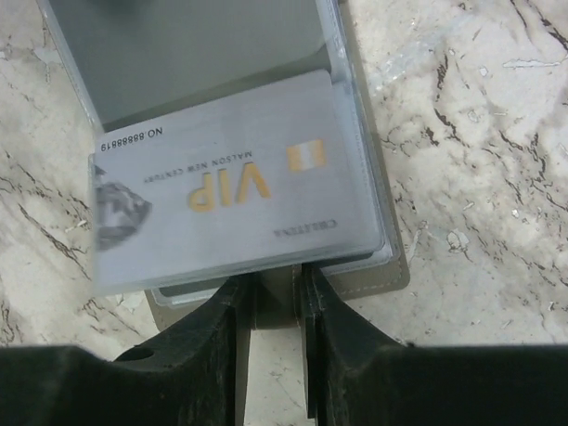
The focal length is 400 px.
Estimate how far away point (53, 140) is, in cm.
16.2
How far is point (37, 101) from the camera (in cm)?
15.9
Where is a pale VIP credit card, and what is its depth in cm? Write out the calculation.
Pixel: (225, 199)
Opposite edges: (212, 101), (240, 271)
Size in pixels = √((240 - 212)² + (271 - 101)²) = 172 px
Real size ≈ 5.5 cm
Distance from the camera = focal length × real size / size in pixels = 400 × 5.5 / 172 = 12.8 cm
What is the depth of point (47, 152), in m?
0.164
